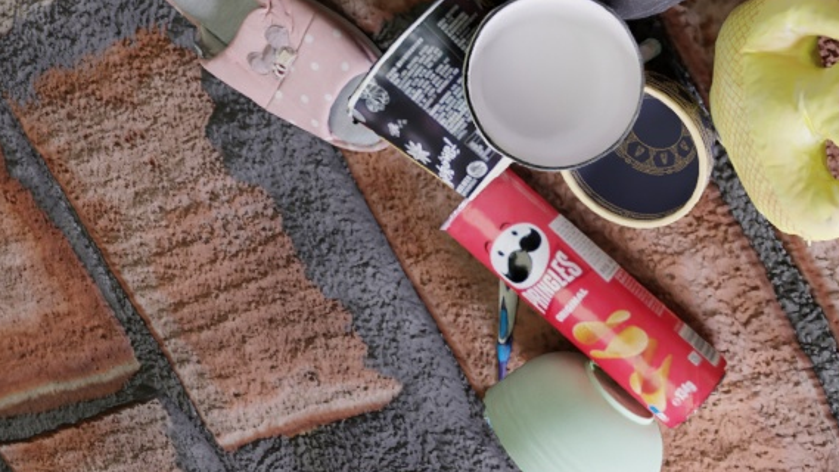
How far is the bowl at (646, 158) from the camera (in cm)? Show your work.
Opposite edges: (698, 106), (601, 218)
Real span across the view ≈ 10.4 cm
Span in pixels = √((698 − 601)² + (218 − 106)²) = 148 px
Focal length ≈ 1350 px
Depth = focal length × real span / span in pixels = 1350 × 10.4 / 148 = 94.9 cm
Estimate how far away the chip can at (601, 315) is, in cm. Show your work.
Opposite edges: (473, 195), (704, 401)
Real span across the view ≈ 23.4 cm
Span in pixels = √((704 − 473)² + (401 − 195)²) = 310 px
Depth = focal length × real span / span in pixels = 1350 × 23.4 / 310 = 101.9 cm
